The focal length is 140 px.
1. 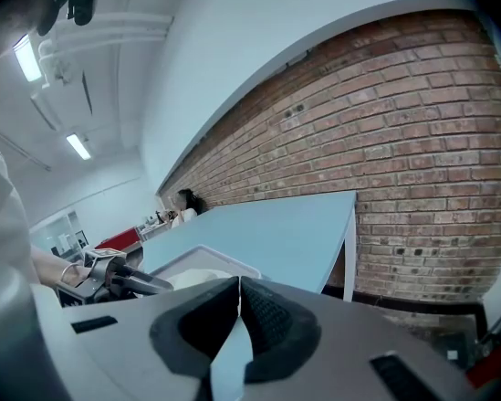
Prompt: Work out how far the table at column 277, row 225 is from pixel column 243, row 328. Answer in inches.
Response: 14 inches

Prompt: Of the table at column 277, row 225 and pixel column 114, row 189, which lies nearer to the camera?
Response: The table at column 277, row 225

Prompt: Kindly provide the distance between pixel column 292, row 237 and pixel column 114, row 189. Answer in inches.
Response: 196 inches

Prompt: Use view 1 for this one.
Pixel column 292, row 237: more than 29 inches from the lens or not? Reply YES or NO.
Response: NO

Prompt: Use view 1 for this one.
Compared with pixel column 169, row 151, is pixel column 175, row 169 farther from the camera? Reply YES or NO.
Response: YES

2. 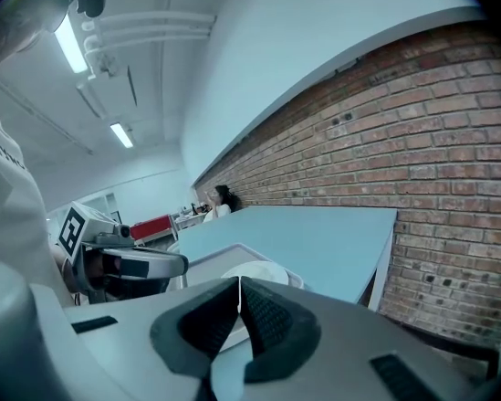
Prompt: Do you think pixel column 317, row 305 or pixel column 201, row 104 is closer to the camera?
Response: Pixel column 317, row 305

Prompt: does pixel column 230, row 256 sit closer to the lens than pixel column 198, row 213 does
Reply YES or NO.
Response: YES

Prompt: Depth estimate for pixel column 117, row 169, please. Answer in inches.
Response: 134 inches

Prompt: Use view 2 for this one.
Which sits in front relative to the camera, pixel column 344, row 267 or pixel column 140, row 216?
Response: Pixel column 344, row 267

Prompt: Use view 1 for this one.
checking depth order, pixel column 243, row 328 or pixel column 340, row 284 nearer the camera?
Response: Pixel column 243, row 328

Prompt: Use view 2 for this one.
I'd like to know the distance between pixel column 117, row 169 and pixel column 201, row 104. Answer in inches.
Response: 160 inches

